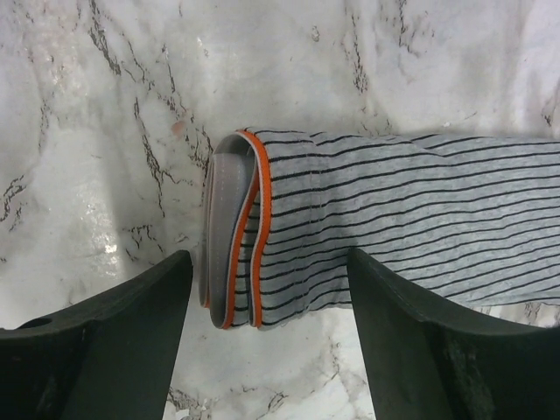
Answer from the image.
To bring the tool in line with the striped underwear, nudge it right.
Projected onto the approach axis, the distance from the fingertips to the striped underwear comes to 0.024m.
